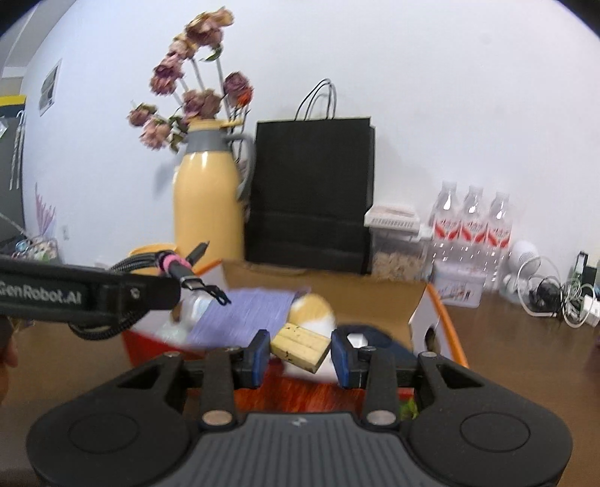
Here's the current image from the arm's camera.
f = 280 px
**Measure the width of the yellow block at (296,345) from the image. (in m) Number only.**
0.019

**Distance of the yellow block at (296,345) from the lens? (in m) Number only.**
0.134

